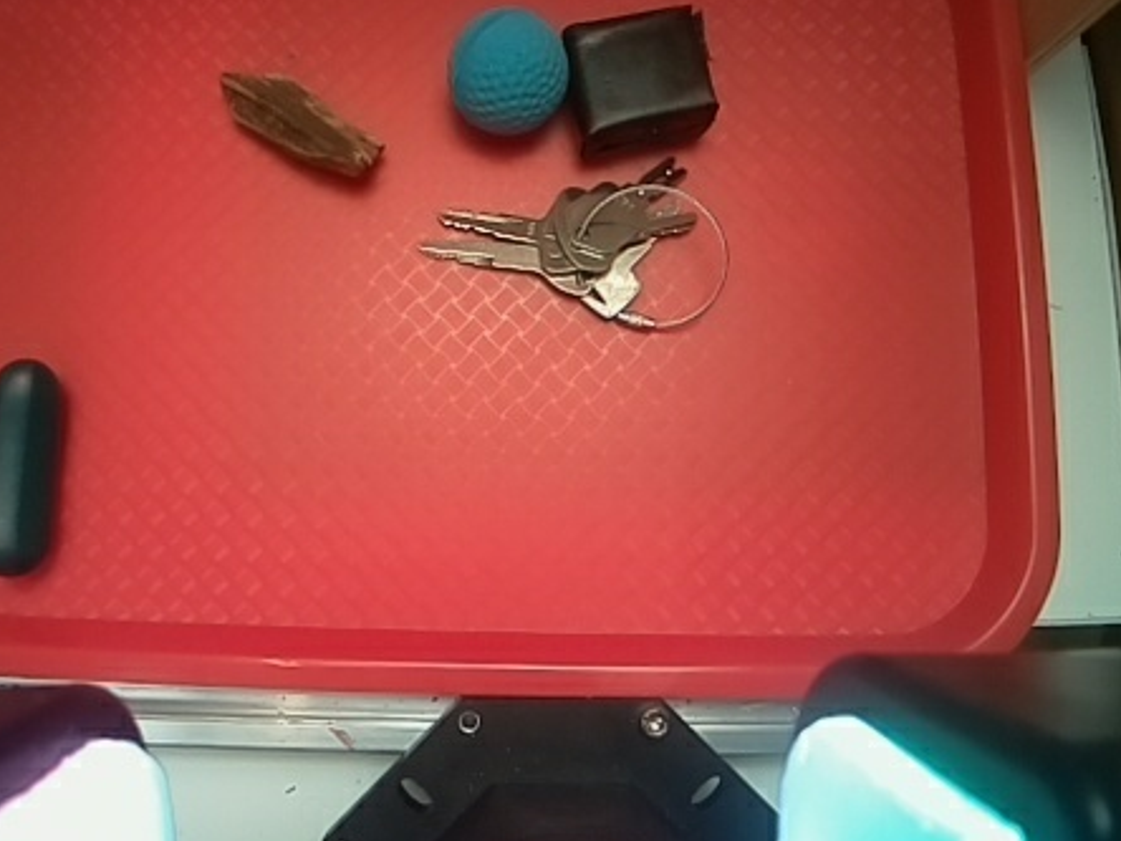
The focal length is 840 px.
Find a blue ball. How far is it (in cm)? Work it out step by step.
Position in the image: (511, 77)
Endpoints: (510, 8), (510, 135)
Apparent size = 135 - 8 = 127 px
True size ≈ 4.1 cm
Depth = focal length × true size / apparent size = 840 × 4.1 / 127 = 27.1 cm
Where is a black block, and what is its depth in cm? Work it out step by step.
Position in the image: (642, 82)
Endpoints: (572, 93), (707, 70)
Apparent size = √((707 - 572)² + (93 - 70)²) = 137 px
True size ≈ 4.7 cm
Depth = focal length × true size / apparent size = 840 × 4.7 / 137 = 28.8 cm
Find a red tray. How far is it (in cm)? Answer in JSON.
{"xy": [438, 551], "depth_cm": 28.4}
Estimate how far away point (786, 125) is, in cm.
29.7
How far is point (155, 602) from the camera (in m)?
0.284
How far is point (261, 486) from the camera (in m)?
0.287
